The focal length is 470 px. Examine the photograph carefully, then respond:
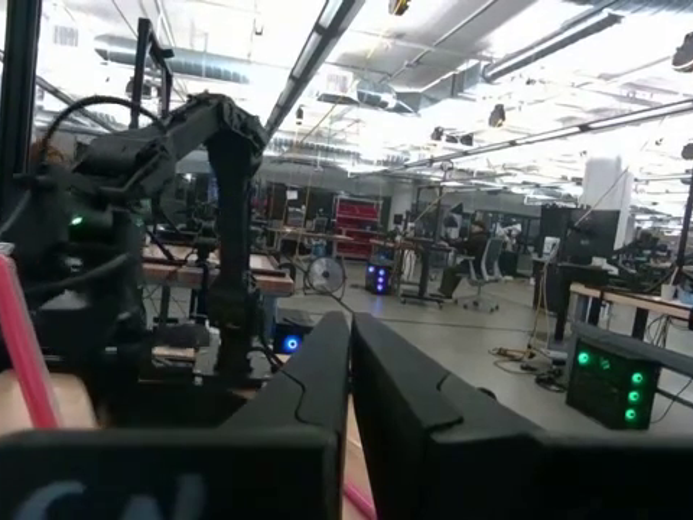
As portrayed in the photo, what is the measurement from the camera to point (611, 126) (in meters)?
5.507

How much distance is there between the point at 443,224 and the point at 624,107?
2.332 m

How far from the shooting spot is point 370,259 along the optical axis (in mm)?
6088

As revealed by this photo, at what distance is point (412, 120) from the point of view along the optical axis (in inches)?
231.06

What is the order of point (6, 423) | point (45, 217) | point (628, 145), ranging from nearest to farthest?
point (45, 217)
point (6, 423)
point (628, 145)

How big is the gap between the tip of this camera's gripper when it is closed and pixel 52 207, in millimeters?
361

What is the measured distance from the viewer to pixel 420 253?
6198 millimetres

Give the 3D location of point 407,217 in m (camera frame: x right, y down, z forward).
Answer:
(0.773, -0.554, 6.141)

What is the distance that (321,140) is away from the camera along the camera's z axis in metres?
5.766

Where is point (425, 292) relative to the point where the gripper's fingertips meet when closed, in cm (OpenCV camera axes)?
(100.3, 40.2, 609.7)

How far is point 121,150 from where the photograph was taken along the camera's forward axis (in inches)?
17.36

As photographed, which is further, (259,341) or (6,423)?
(259,341)

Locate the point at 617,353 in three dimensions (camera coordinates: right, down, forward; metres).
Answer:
(2.047, 0.709, 3.756)

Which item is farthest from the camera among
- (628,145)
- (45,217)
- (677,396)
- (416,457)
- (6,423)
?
(628,145)

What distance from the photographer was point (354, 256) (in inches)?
237.48

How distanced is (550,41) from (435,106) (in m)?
1.661

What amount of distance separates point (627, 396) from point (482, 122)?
3553mm

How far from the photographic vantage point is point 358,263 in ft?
19.914

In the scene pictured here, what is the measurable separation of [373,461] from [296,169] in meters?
5.847

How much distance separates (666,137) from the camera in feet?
17.142

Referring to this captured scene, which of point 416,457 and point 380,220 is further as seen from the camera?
point 380,220

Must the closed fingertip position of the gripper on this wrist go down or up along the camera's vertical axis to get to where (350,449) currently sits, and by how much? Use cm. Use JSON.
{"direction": "down", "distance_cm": 23.3}

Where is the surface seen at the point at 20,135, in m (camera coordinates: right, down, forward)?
(-0.492, -0.189, 0.653)

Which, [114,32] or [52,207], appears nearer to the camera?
[52,207]

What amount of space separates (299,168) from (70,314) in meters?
5.536

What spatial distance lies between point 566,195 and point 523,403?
3355mm

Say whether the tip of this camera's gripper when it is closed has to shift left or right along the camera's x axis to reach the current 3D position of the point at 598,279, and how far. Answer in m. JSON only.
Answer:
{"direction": "right", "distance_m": 1.974}
